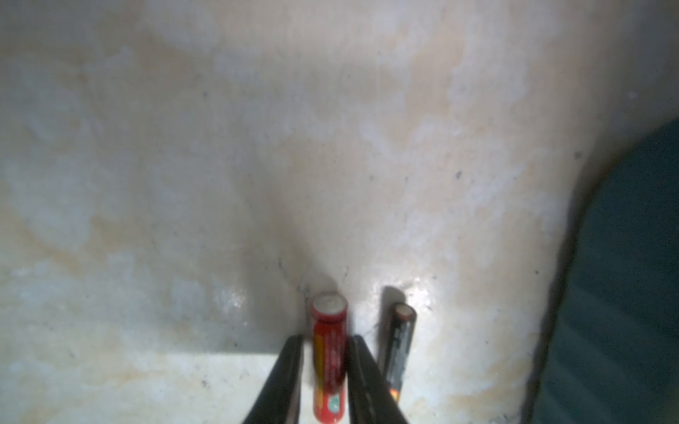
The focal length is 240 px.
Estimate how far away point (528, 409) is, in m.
0.116
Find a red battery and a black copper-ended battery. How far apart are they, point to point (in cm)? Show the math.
Red battery: at (329, 304), depth: about 8.5 cm
Black copper-ended battery: at (404, 315), depth: about 8.8 cm
Difference in the image plane: about 2.8 cm
Depth difference = 8.8 - 8.5 = 0.3 cm
Straight-line distance = sqrt(difference in the image plane^2 + depth difference^2) = sqrt(2.8^2 + 0.3^2) = 2.8 cm
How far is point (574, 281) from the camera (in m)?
0.088
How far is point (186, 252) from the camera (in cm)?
8.4
